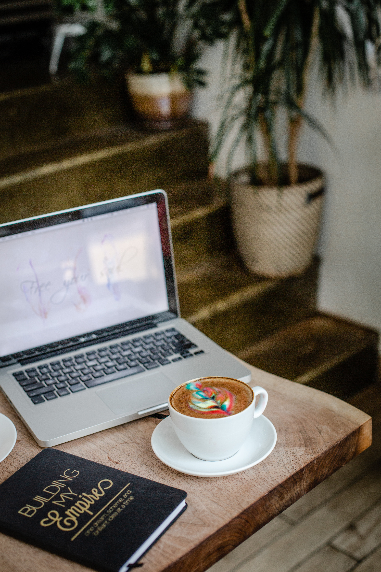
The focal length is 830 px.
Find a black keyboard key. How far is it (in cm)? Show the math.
Location: (115, 376)
Edge pixels: (85, 384), (143, 368)
Span in pixels = √((143 - 85)² + (384 - 368)²) = 60 px
True span ≈ 8.5 cm
Depth = focal length × true span / span in pixels = 830 × 8.5 / 60 = 117.6 cm
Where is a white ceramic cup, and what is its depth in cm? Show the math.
Location: (217, 429)
Edge pixels: (179, 440), (265, 407)
Span in pixels = √((265 - 179)² + (440 - 407)²) = 92 px
True span ≈ 10.9 cm
Depth = focal length × true span / span in pixels = 830 × 10.9 / 92 = 98.3 cm
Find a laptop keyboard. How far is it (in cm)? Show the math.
Location: (105, 365)
Edge pixels: (21, 386), (191, 341)
Span in pixels = √((191 - 21)² + (386 - 341)²) = 176 px
True span ≈ 25.1 cm
Depth = focal length × true span / span in pixels = 830 × 25.1 / 176 = 118.4 cm
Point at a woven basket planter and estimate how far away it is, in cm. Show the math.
Location: (277, 222)
Edge pixels: (264, 275), (300, 165)
Span in pixels = √((300 - 264)² + (275 - 165)²) = 116 px
True span ≈ 30.0 cm
Depth = focal length × true span / span in pixels = 830 × 30.0 / 116 = 214.7 cm
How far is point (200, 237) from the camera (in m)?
2.27
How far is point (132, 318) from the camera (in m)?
1.26
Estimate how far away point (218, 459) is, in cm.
100.5
